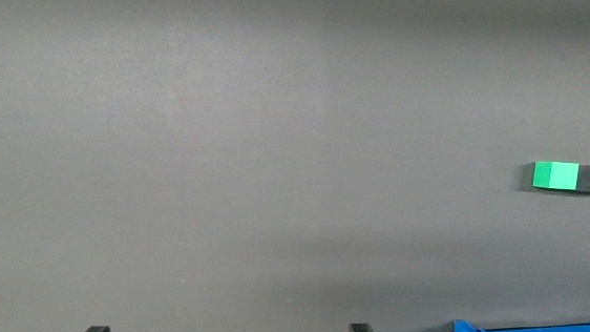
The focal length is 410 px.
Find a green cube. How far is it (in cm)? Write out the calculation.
Location: (551, 174)
Opposite edges: (555, 188), (556, 162)
Span in the image = sqrt((556 - 555)^2 + (188 - 162)^2) = 26 px
Actual span ≈ 3.5 cm
Depth = focal length * actual span / span in the image = 410 * 3.5 / 26 = 55.2 cm
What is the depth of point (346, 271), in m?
0.596
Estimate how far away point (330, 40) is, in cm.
55.3
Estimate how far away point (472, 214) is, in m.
0.580
